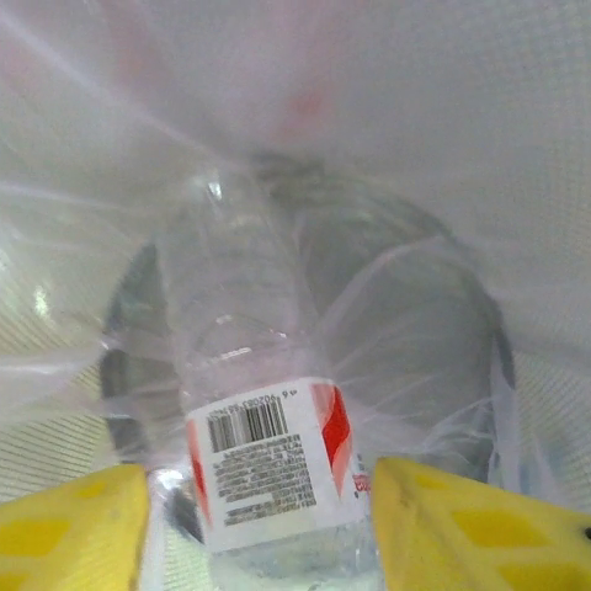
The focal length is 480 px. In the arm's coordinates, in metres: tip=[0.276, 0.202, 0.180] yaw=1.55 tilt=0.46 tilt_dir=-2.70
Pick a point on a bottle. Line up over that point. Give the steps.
Bottle: at (266, 456)
Spot straight below the gripper: (306, 393)
Error right in the image ≈ -0.013 m
Error up in the image ≈ -0.018 m
Image right, in the arm's axes = (cos(yaw), sin(yaw)) = (cos(1.55), sin(1.55)) = (0.021, 1.000)
Image up, in the arm's axes = (-sin(yaw), cos(yaw)) = (-1.000, 0.021)
Move = error right * image right + error up * image up = -0.013 * (0.021, 1.000) + (-0.018) * (-1.000, 0.021) = (0.018, -0.013) m
Goal = tip + move = (0.276, 0.202) + (0.018, -0.013) = (0.294, 0.189) m
Length of the move = sqrt(0.018^2 + (-0.013)^2) = 0.022 m
Lined up to begin with (within 0.02 m)? 0.022 >= 0.02, so no
